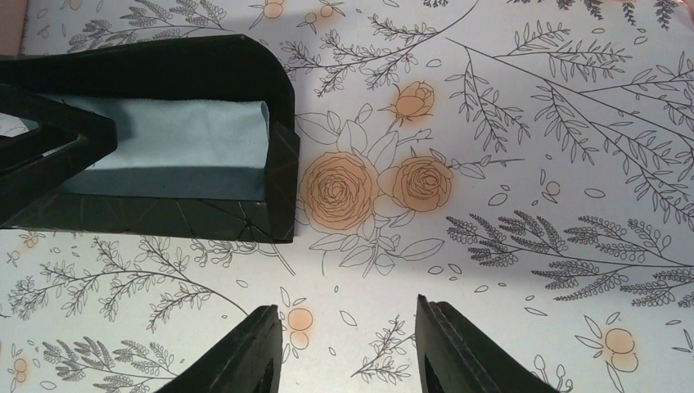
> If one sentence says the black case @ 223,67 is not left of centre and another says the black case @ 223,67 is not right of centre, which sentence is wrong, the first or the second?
The first.
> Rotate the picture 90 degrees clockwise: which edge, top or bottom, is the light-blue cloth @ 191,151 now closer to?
Top.
